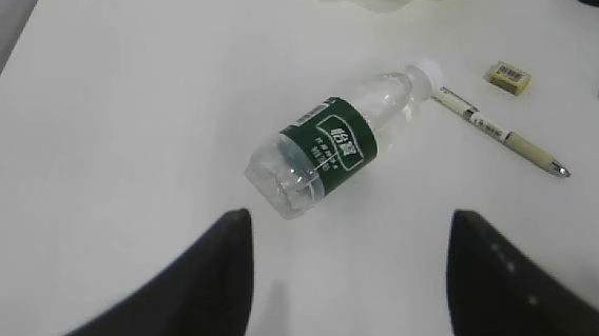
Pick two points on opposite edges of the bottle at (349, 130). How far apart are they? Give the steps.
True span ≈ 5.6 cm
Edges: (326, 100), (371, 158)
Span in the image = sqrt((371 - 326)^2 + (158 - 100)^2) = 73 px
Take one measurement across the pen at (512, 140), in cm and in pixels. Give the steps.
True span ≈ 12.7 cm
Edges: (437, 92), (568, 176)
Span in the image = sqrt((568 - 437)^2 + (176 - 92)^2) = 156 px
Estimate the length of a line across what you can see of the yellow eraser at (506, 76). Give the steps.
True span ≈ 3.4 cm
Edges: (491, 69), (525, 86)
Span in the image = sqrt((525 - 491)^2 + (86 - 69)^2) = 38 px
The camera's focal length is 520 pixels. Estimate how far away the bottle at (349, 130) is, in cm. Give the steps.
Depth = focal length * true span / span in the image = 520 * 5.6 / 73 = 39.9 cm
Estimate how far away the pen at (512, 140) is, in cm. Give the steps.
Depth = focal length * true span / span in the image = 520 * 12.7 / 156 = 42.3 cm
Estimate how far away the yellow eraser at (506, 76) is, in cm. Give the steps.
Depth = focal length * true span / span in the image = 520 * 3.4 / 38 = 46.5 cm
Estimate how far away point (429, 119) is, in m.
0.450
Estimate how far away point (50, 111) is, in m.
0.458
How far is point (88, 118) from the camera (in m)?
0.453
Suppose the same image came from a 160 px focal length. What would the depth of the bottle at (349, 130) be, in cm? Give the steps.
Depth = focal length * true span / span in the image = 160 * 5.6 / 73 = 12.3 cm
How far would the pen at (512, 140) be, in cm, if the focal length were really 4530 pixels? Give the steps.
Depth = focal length * true span / span in the image = 4530 * 12.7 / 156 = 368.8 cm
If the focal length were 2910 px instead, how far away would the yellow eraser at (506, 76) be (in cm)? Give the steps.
Depth = focal length * true span / span in the image = 2910 * 3.4 / 38 = 260.4 cm
